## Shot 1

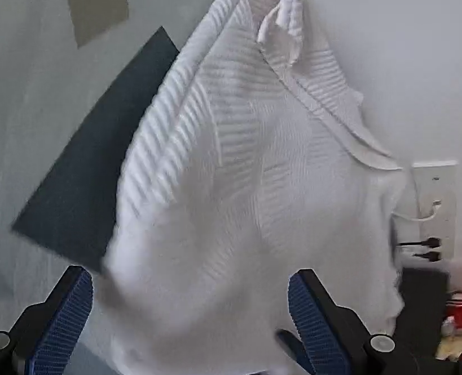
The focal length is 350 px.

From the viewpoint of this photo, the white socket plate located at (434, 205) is 59.3 cm away.
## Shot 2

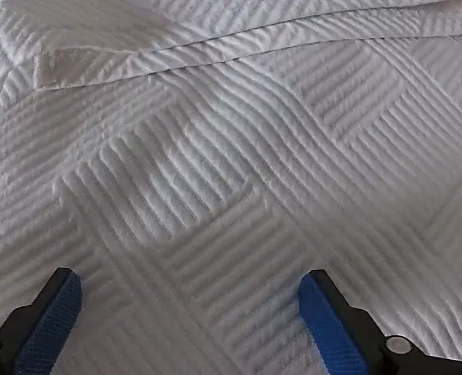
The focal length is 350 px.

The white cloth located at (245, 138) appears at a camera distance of 13.0 cm.
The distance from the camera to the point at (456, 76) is 14.8 cm.
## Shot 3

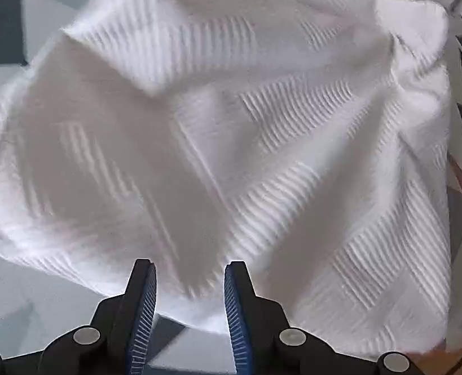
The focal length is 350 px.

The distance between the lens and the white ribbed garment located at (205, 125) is 22.2 cm.
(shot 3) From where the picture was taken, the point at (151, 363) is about 19.4 cm away.
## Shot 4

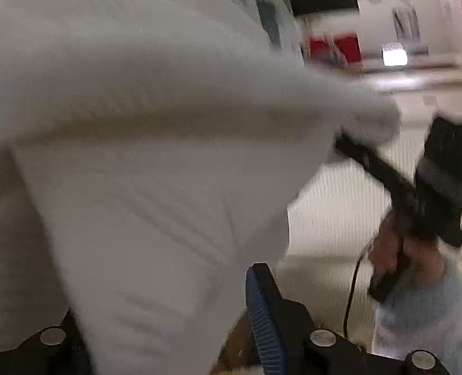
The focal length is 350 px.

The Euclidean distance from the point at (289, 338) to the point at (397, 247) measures 22.7 cm.
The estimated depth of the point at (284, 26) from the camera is 58.5 cm.
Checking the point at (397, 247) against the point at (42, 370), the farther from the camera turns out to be the point at (397, 247).
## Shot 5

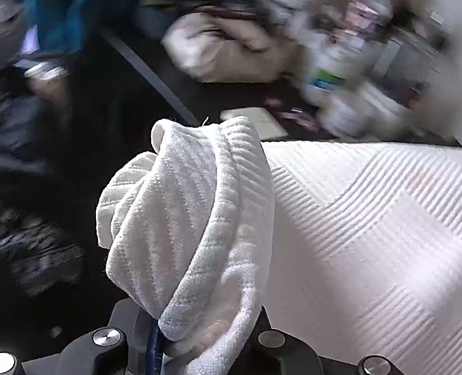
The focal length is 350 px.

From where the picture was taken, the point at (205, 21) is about 66.9 cm away.
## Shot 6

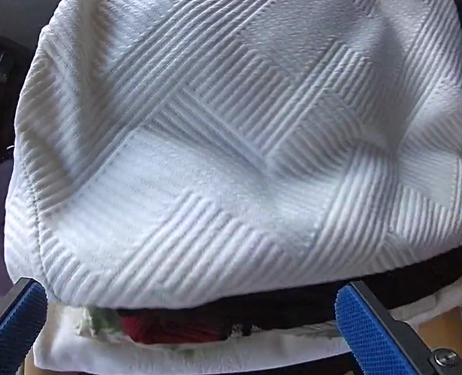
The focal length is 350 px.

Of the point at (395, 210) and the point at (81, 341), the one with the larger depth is the point at (81, 341).
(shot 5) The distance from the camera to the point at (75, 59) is 65.0 cm.
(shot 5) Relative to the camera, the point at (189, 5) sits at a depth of 71.1 cm.
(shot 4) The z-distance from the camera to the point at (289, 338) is 7.9 cm.
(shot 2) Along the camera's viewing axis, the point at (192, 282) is 11.2 cm out.
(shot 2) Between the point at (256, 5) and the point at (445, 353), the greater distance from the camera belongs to the point at (256, 5).
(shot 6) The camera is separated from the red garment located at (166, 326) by 21.6 cm.
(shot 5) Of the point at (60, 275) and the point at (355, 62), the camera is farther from the point at (355, 62).
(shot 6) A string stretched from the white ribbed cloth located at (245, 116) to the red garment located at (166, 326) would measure 14.6 cm.
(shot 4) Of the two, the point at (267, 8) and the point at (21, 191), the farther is the point at (267, 8).
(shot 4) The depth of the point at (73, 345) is 7.3 cm.
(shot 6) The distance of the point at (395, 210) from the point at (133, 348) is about 21.5 cm.
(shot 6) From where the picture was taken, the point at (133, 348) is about 24.4 cm away.
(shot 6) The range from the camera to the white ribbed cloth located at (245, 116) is 20.6 cm.
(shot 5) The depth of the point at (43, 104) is 53.8 cm.
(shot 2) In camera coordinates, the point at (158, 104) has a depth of 13.4 cm.
